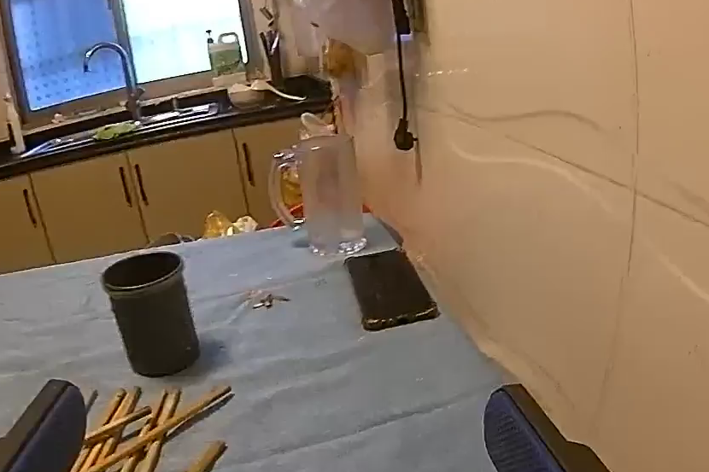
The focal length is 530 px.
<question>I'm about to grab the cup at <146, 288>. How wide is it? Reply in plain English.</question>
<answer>The width across the cup at <146, 288> works out to 70 mm.</answer>
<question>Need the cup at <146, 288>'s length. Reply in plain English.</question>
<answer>A ruler laid along the cup at <146, 288> would read about 125 mm.</answer>
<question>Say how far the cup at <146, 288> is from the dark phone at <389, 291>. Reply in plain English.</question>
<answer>A straight line from the cup at <146, 288> to the dark phone at <389, 291> would be 261 mm long.</answer>
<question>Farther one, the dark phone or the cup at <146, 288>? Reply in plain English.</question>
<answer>Between the dark phone and the cup at <146, 288>, the one lying at greater depth is the dark phone.</answer>
